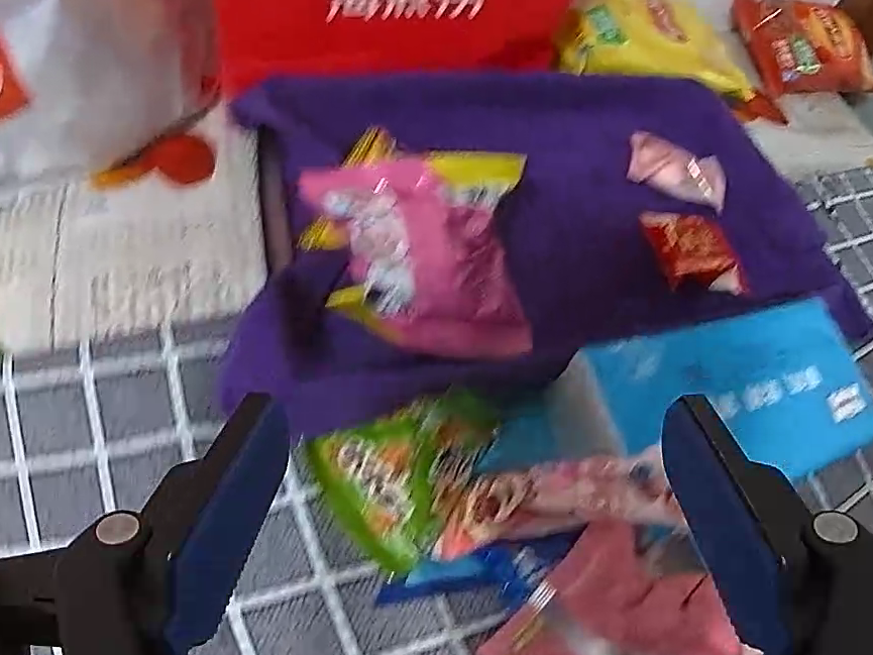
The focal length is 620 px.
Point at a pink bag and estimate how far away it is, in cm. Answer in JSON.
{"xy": [426, 265], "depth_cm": 26.5}
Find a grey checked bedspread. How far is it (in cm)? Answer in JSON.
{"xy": [31, 447], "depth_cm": 22.1}
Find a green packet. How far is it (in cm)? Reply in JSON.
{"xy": [386, 478], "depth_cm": 23.5}
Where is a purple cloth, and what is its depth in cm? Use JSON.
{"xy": [566, 165], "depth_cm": 41.0}
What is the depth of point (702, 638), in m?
0.185
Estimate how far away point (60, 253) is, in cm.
29.5
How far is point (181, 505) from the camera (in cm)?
7.5
